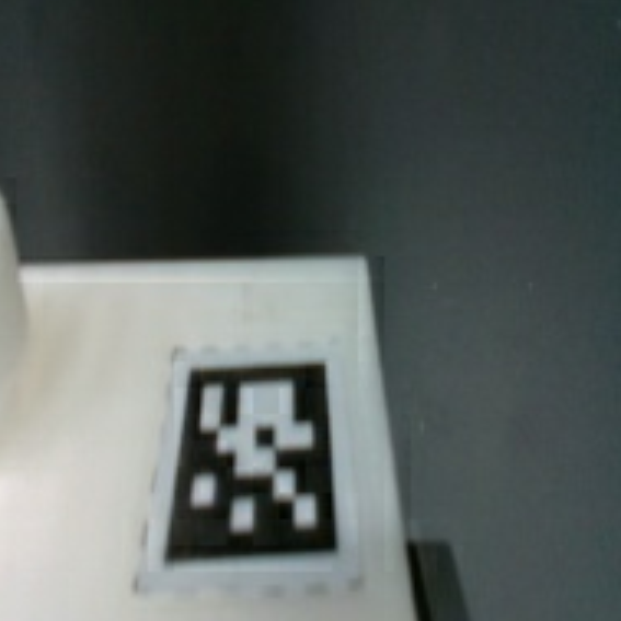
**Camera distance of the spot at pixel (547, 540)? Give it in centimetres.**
17.2 centimetres, roughly.

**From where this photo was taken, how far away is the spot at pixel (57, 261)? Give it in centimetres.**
Maybe 14.9 centimetres.

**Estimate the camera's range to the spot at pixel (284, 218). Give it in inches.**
The camera is 5.7 inches from the spot at pixel (284, 218).

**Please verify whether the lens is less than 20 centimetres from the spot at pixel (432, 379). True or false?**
true

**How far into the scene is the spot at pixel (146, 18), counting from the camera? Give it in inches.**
Somewhere near 5.2 inches.

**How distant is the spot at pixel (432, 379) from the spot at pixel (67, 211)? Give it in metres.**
About 0.109 metres.

